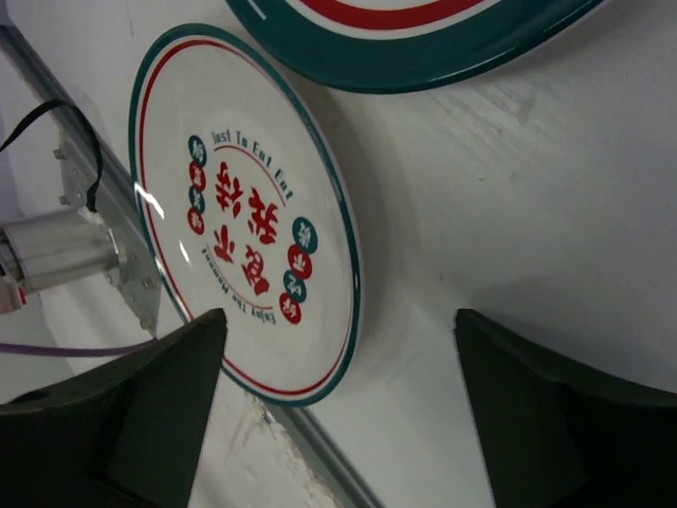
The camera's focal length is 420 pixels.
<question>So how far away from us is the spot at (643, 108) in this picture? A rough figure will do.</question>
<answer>0.10 m</answer>
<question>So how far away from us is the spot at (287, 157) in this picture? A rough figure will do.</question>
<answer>0.19 m</answer>
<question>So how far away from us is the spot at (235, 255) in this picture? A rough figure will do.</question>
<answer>0.25 m</answer>
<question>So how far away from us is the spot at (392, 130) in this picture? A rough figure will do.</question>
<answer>0.15 m</answer>
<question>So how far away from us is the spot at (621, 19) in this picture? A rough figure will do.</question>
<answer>0.10 m</answer>
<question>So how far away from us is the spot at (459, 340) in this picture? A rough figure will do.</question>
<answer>0.14 m</answer>
